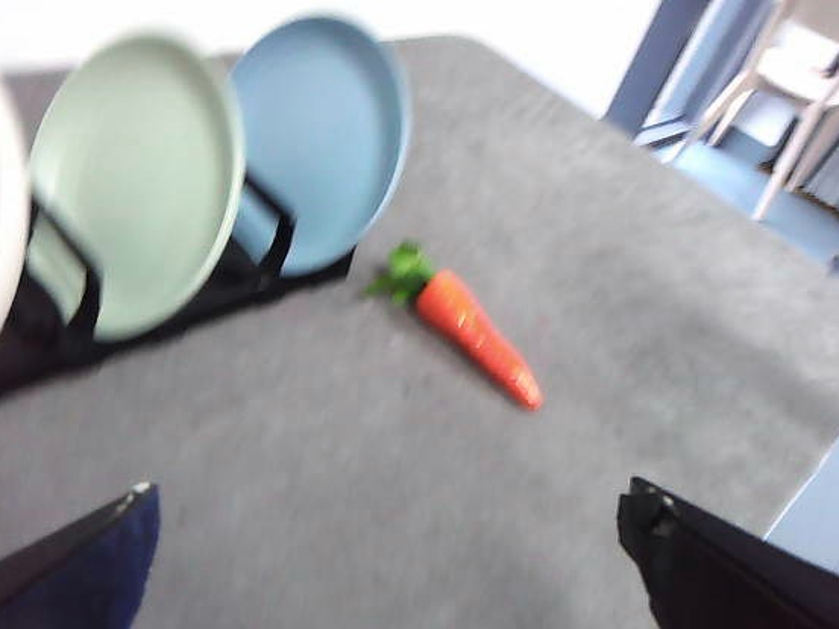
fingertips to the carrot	44.3 cm
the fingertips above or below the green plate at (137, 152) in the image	below
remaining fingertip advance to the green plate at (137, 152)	39.3 cm
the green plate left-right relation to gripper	left
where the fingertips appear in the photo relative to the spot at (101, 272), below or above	below
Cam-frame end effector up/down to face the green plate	up
